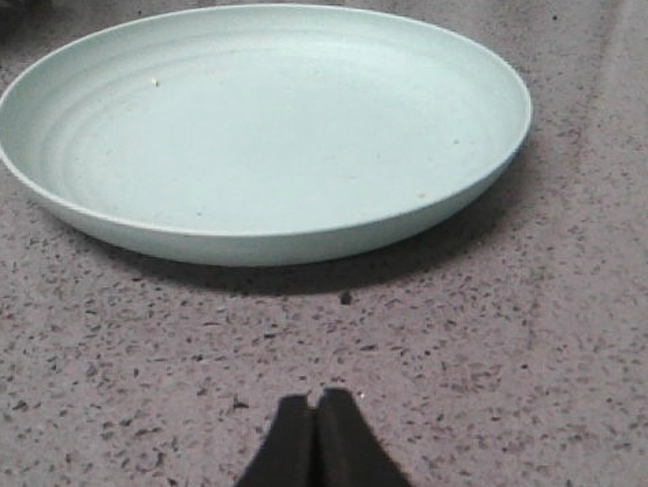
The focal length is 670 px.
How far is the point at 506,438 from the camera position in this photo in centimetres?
16.3

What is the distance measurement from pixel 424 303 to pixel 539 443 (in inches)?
2.17

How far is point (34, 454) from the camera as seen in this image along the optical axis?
15.9cm

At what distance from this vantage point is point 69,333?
19.2 centimetres

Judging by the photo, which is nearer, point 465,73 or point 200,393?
point 200,393

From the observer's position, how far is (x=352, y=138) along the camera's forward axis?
27.8 cm

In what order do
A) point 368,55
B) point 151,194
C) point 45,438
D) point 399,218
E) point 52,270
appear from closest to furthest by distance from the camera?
point 45,438 → point 399,218 → point 52,270 → point 151,194 → point 368,55

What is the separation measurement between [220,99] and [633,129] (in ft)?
0.599

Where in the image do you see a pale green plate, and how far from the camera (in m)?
(261,132), 0.284 m

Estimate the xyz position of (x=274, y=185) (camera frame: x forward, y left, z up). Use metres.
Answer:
(0.250, 0.019, 0.022)

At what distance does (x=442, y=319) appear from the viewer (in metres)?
0.196

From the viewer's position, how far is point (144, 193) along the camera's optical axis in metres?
0.245

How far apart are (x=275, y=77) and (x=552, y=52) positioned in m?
0.154

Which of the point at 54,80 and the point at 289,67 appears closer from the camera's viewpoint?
the point at 54,80

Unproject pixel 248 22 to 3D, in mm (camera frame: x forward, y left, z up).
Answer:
(342, 38, 111)

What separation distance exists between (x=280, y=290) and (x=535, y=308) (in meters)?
0.077

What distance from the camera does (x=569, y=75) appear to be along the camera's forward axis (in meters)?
0.341

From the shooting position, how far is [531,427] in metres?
0.165
